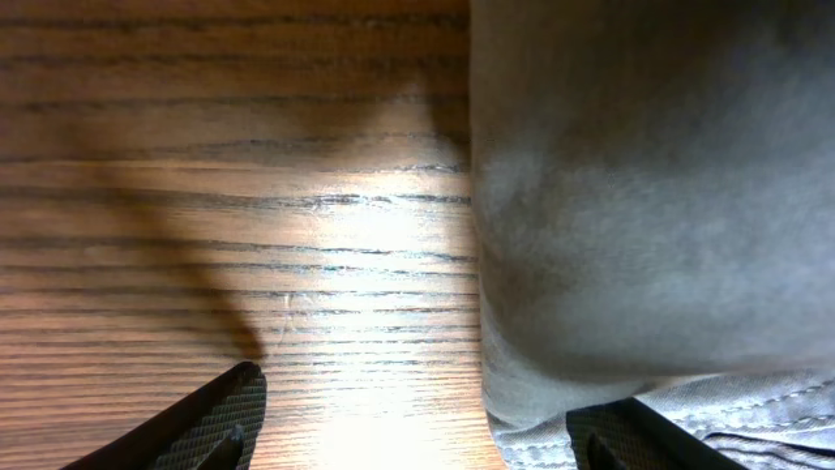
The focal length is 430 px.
is the grey garment seen at (654, 112) on the gripper's right side
yes
vertical gripper-frame offset to the grey garment seen at (654, 112) (cm)?
6.2 up
How far from the camera would you say the grey garment seen at (654, 112) is (cm)? Leave out the unit.
5.8
